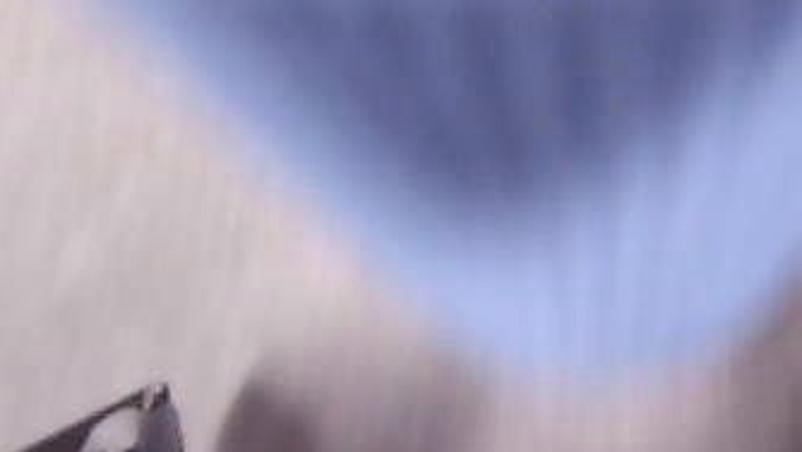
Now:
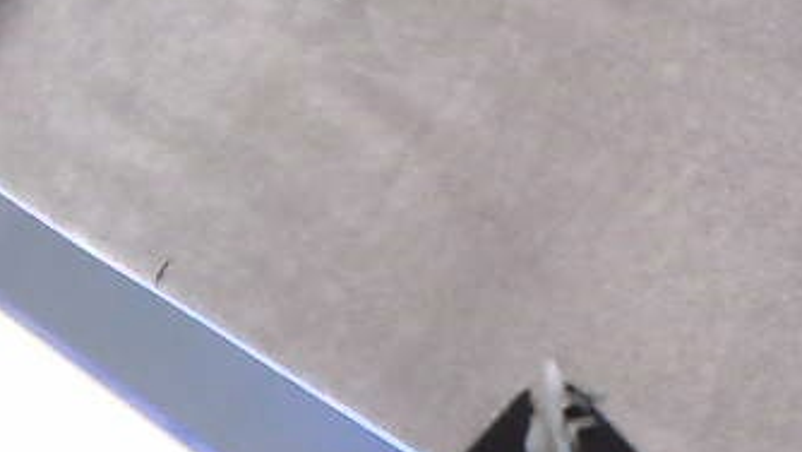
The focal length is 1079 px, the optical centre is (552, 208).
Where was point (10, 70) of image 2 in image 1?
out of view
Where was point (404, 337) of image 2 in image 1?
out of view
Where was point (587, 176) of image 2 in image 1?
out of view
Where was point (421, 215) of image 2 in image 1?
out of view
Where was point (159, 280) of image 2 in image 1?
out of view
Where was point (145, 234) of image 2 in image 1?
out of view
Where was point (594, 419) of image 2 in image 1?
on the gripper
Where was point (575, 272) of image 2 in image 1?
out of view
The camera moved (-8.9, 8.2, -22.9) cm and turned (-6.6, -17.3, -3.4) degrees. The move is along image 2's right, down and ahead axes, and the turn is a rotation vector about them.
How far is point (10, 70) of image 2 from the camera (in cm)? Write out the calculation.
In image 1: out of view, so can't triangulate
Estimated depth ≈ 49.9 cm
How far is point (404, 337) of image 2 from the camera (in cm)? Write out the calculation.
In image 1: out of view, so can't triangulate
Estimated depth ≈ 38.9 cm
